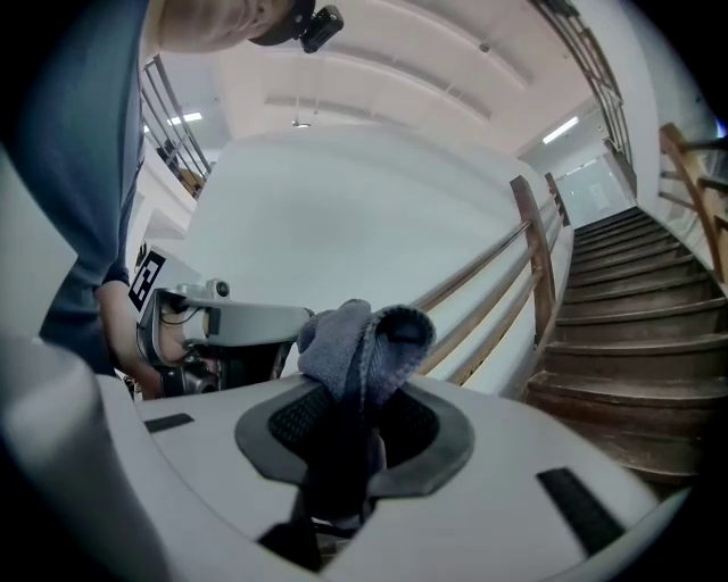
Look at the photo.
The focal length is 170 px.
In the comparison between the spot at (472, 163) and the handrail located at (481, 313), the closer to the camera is the handrail located at (481, 313).
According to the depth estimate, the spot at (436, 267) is 0.713 metres from the camera.
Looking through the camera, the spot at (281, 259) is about 0.538 metres away.
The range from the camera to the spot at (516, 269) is 0.835 metres.
